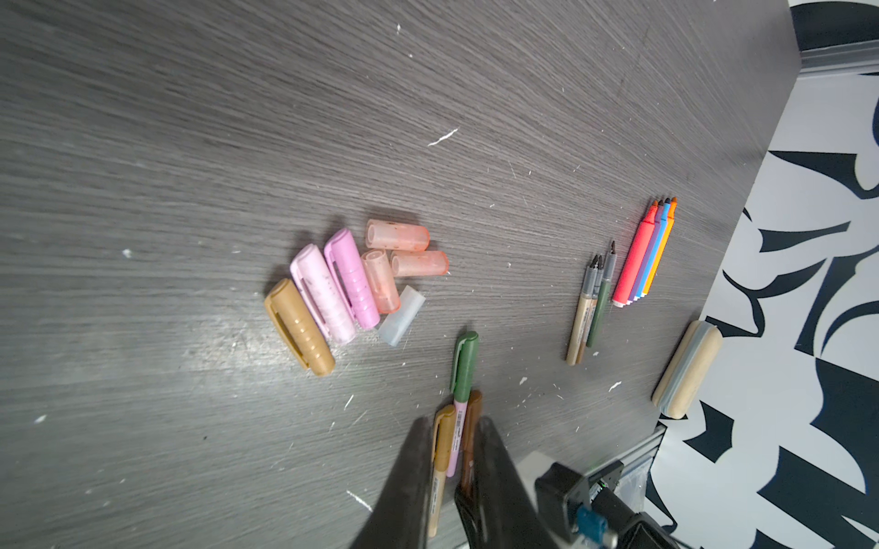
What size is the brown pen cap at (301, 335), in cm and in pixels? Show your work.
Actual span ≈ 5.7 cm
Opposite edges: (274, 287), (323, 375)
Apparent span = √((323 − 274)² + (375 − 287)²) = 101 px
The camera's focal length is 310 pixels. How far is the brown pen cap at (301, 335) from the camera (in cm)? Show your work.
Depth = focal length × actual span / apparent span = 310 × 5.7 / 101 = 17.5 cm
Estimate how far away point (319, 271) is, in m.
0.162
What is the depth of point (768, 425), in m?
0.578
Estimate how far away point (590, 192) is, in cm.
29.6
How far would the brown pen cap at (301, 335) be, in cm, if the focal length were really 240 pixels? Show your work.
Depth = focal length × actual span / apparent span = 240 × 5.7 / 101 = 13.5 cm
